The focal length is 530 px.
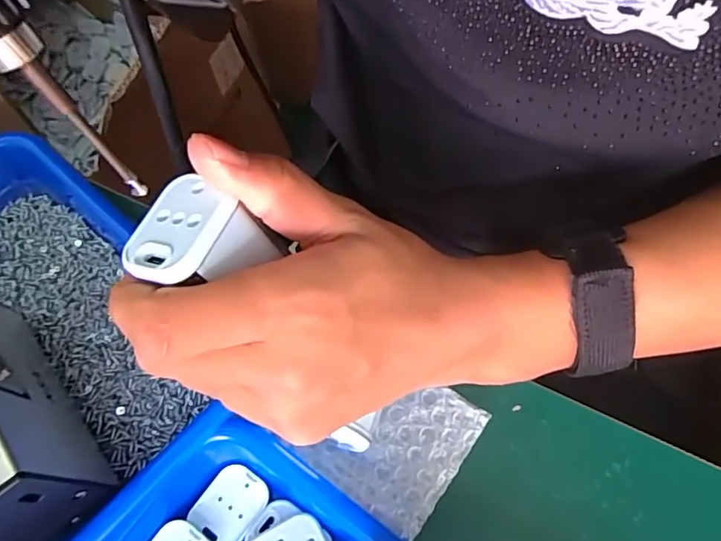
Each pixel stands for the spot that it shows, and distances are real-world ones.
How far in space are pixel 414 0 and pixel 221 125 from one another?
0.65 meters

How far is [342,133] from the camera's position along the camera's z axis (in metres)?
0.33

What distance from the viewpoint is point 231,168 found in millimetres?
166

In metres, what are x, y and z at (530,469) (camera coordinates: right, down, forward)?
(0.087, 0.102, 0.265)

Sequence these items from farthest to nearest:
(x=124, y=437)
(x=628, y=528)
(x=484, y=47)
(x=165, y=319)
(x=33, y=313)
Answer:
(x=33, y=313) > (x=124, y=437) > (x=628, y=528) > (x=484, y=47) > (x=165, y=319)

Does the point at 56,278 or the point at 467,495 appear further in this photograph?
the point at 56,278

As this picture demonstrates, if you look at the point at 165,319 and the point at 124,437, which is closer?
the point at 165,319

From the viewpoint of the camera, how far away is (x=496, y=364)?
0.704 feet

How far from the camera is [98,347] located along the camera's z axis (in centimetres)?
30.2

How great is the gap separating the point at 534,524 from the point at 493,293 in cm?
12.8

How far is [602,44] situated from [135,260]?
0.550 feet

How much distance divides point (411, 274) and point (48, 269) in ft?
0.80

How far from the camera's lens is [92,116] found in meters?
0.87

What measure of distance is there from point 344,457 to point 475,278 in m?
0.13

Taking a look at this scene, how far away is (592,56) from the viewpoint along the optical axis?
0.609 feet

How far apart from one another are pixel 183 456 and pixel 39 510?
0.06 m

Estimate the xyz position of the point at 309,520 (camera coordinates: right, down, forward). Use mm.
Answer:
(-24, 119, 252)

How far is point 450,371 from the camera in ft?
0.70

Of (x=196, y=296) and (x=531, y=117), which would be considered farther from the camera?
(x=531, y=117)

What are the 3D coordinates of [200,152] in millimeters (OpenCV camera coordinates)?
(-48, -35, 166)

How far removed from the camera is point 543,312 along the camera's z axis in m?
0.20

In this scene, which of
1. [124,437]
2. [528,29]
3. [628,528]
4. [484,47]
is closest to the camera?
[528,29]

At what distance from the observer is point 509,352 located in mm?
211
